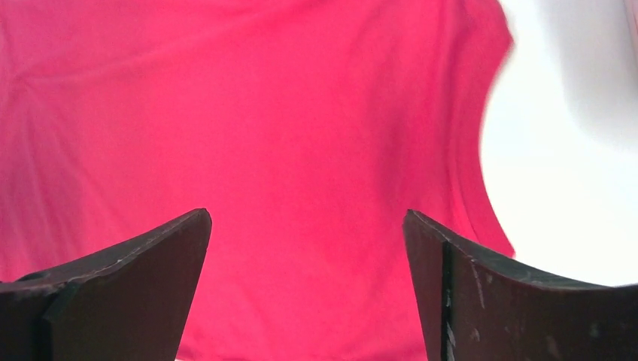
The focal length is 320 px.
<question>What depth does the camera see the point at <261, 147> at?
(A) 0.32 m
(B) 0.15 m</question>
<answer>(A) 0.32 m</answer>
<question>I want to know how far the point at <473, 338> is from the camera.
(A) 0.39 m
(B) 0.85 m
(C) 0.08 m
(D) 0.18 m</question>
<answer>(C) 0.08 m</answer>
<question>What's the depth to the point at <311, 92>?
(A) 0.09 m
(B) 0.17 m
(C) 0.05 m
(D) 0.30 m</question>
<answer>(D) 0.30 m</answer>
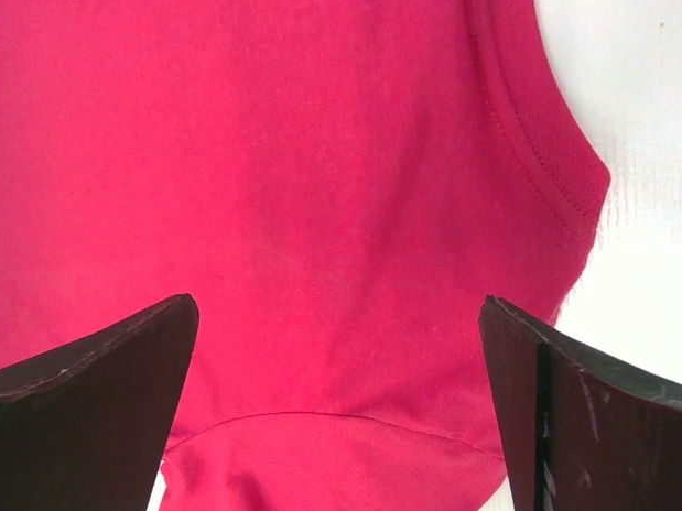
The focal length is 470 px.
<question>What depth does the camera see the point at <332, 37> at?
(A) 0.11 m
(B) 0.22 m</question>
<answer>(B) 0.22 m</answer>
<question>I want to know how far the point at <436, 467> is from the camera.
(A) 0.23 m
(B) 0.68 m
(C) 0.40 m</question>
<answer>(A) 0.23 m</answer>
<question>What's the depth to the point at <476, 452>?
(A) 0.22 m
(B) 0.16 m</question>
<answer>(A) 0.22 m</answer>
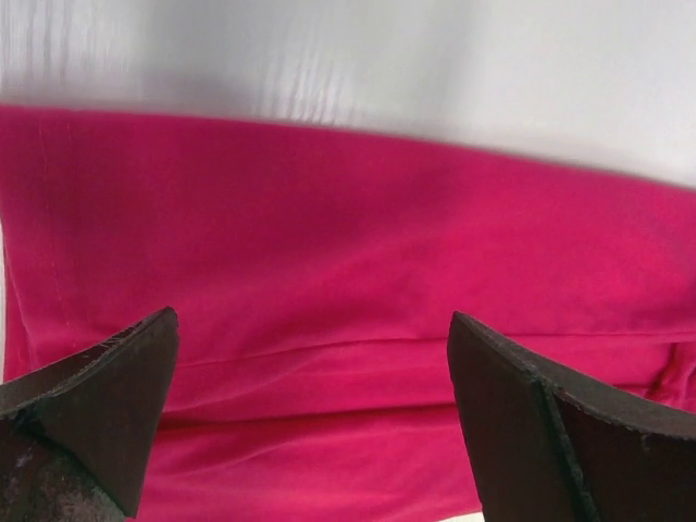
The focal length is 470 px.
<question>What depth does the camera see the point at <373, 235> at?
(A) 0.19 m
(B) 0.09 m</question>
<answer>(A) 0.19 m</answer>
<question>I want to know how far the point at <685, 284> is from the camera.
(A) 0.44 m
(B) 0.29 m</question>
<answer>(B) 0.29 m</answer>
<question>What's the depth to the point at <434, 327>?
(A) 0.39 m
(B) 0.23 m</question>
<answer>(B) 0.23 m</answer>
